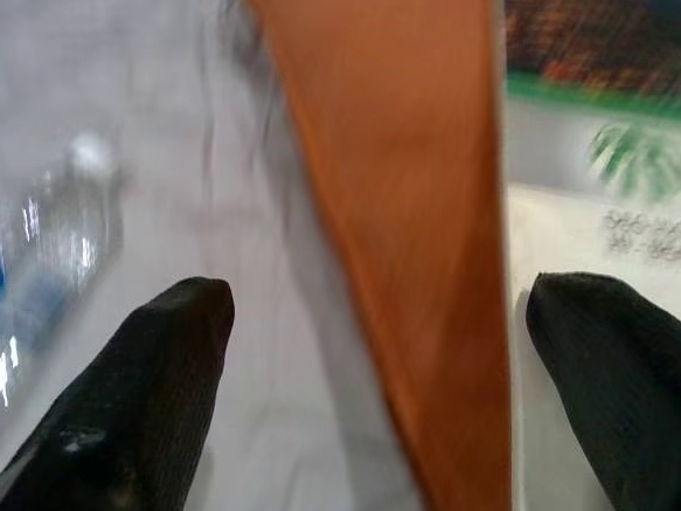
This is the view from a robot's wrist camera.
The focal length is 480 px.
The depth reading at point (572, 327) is 8.4 cm.
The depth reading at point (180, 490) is 7.3 cm.
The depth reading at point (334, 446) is 20.4 cm.
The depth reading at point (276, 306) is 24.0 cm.
